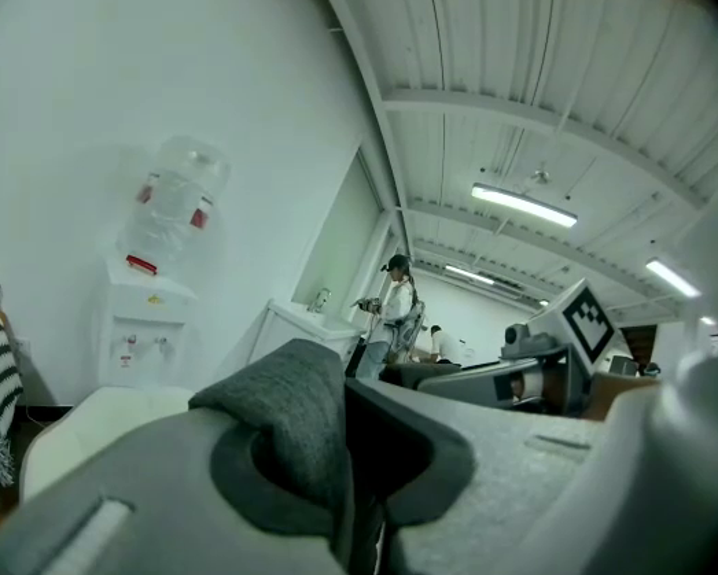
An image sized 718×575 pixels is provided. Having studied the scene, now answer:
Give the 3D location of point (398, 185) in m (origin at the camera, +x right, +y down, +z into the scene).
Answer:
(0.556, -1.366, 2.626)

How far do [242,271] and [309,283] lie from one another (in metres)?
0.906

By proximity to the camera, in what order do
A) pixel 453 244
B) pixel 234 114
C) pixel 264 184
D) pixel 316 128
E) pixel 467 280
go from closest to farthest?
pixel 234 114 → pixel 264 184 → pixel 316 128 → pixel 453 244 → pixel 467 280

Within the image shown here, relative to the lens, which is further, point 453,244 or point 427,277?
point 427,277

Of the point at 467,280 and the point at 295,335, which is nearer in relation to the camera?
the point at 295,335

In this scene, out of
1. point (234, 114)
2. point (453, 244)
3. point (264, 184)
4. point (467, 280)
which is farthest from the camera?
point (467, 280)

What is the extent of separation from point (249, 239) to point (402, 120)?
1.903m

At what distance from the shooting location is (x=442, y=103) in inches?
48.89

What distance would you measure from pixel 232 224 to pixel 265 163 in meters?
0.385

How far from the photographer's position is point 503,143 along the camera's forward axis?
1520 millimetres

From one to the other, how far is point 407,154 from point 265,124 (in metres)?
1.885

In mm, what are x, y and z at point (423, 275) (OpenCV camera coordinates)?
(1572, -296, 4983)

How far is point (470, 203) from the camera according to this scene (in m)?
2.654

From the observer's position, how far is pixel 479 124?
4.757 feet

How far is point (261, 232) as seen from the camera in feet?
3.658

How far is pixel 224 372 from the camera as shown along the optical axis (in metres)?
1.180

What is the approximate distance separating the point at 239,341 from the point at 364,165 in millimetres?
2211

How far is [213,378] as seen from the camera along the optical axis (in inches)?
43.39

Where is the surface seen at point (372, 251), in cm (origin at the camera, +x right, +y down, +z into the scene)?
(21.4, -54.8, 315.8)

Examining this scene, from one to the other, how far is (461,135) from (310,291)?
7.128ft

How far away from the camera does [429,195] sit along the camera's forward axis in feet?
9.487

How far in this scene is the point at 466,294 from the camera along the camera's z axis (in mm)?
4643

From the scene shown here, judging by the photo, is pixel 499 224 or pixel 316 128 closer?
pixel 316 128
